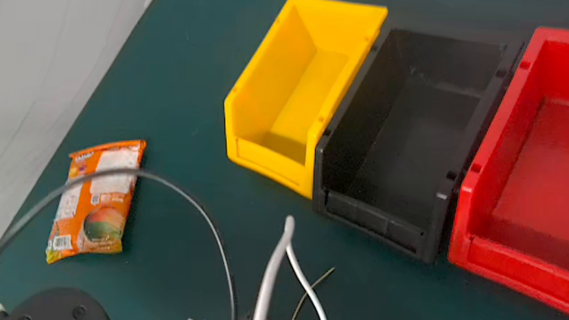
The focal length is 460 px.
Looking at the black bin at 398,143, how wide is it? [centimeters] approximately 11.9 cm
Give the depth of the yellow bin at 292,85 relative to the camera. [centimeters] approximately 54.7 cm
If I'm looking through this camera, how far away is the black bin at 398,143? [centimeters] approximately 46.8 cm
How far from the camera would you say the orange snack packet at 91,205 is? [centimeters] approximately 60.8 cm
